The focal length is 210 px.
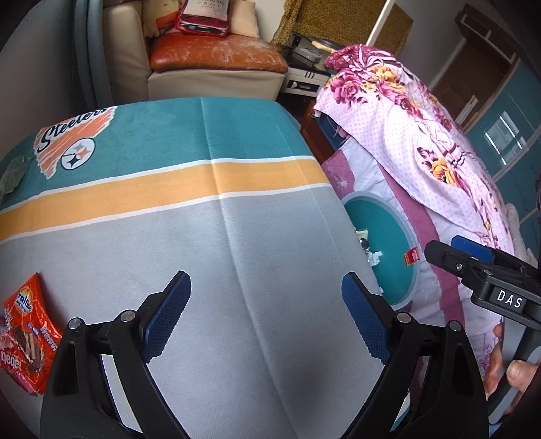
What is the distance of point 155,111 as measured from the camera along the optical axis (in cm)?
25.5

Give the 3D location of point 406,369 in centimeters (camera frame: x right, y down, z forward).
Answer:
(4.5, 4.8, 4.1)

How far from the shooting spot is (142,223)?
0.179m

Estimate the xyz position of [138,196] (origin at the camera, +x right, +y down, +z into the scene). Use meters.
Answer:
(-0.133, -0.024, 0.190)

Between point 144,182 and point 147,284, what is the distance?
11.1cm

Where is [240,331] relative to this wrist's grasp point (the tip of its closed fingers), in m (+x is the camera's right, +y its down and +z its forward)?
(-0.021, 0.061, 0.029)

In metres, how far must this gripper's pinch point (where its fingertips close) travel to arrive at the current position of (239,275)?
0.060

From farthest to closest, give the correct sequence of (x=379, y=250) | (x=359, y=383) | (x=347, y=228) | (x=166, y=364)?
(x=379, y=250), (x=347, y=228), (x=359, y=383), (x=166, y=364)

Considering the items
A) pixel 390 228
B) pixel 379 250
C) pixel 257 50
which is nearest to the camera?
pixel 390 228

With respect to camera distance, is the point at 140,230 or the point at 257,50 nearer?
the point at 140,230

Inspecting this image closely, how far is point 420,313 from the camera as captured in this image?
14.66 inches

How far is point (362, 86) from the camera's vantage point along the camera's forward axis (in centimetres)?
47.2

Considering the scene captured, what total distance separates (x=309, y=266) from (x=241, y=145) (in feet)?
0.578

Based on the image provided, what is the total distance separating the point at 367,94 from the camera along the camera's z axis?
1.514 ft

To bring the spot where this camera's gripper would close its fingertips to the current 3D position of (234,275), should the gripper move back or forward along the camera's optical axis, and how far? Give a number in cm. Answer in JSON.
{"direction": "forward", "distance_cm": 5.2}

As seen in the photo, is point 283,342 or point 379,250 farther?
point 379,250

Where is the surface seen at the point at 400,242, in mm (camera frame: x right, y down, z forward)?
(301, 50, 390)

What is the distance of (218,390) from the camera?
128mm

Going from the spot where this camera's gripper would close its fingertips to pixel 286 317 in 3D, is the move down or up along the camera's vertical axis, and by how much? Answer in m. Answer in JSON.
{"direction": "down", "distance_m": 0.056}

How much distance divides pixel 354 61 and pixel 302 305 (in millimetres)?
757

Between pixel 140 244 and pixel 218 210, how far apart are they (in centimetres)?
8.7

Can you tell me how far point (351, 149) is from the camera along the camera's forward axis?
570mm

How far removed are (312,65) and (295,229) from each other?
1.406 meters

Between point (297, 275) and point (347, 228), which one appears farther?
point (347, 228)

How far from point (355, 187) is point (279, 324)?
510mm

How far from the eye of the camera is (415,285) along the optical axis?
30.7cm

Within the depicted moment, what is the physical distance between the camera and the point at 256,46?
0.758 m
